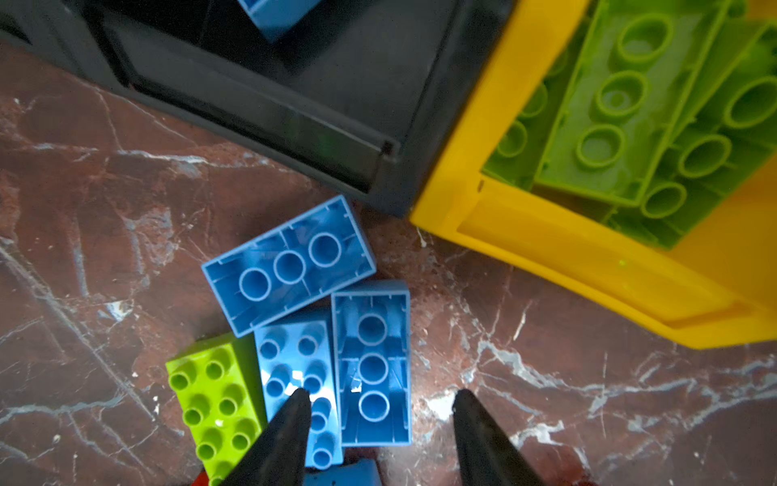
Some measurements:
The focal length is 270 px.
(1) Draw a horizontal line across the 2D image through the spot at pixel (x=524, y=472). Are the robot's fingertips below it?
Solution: No.
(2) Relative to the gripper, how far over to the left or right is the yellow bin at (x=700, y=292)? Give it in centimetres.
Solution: Approximately 10.1 cm to the right.
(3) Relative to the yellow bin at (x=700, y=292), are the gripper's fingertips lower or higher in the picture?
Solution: In the picture, the gripper's fingertips appear lower than the yellow bin at (x=700, y=292).
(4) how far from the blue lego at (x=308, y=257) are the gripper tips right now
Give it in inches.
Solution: The blue lego at (x=308, y=257) is 2.3 in away.
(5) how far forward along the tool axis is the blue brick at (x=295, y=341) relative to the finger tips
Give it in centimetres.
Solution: That'd be 2.5 cm.
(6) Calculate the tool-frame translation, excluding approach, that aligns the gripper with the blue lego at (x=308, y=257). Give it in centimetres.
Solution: Shift 3.0 cm to the left and 3.2 cm up.
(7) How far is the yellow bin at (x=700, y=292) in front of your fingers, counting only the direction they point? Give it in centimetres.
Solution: Around 0.9 cm forward.
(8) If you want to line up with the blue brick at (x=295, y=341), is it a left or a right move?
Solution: Left, as far as I can tell.
